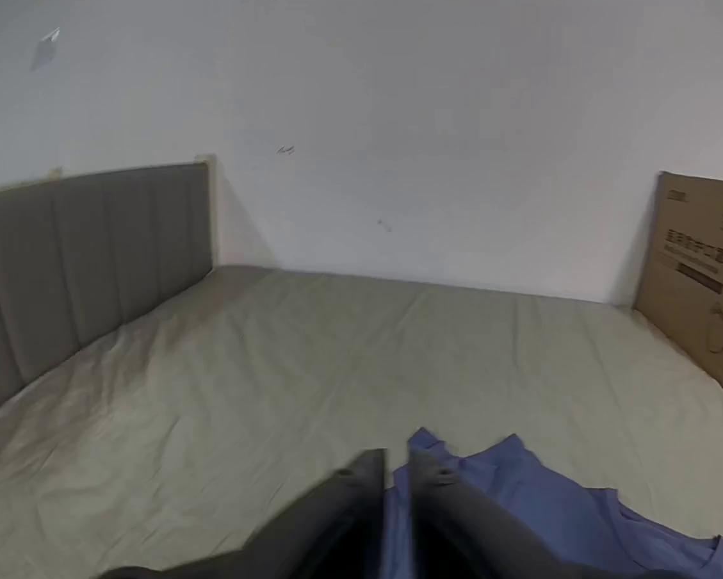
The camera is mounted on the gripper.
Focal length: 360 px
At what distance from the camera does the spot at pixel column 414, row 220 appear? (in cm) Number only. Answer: 110.6
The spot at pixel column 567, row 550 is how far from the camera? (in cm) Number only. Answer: 28.4
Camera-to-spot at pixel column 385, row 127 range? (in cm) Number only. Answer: 102.7
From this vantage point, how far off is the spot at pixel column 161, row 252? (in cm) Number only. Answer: 89.2
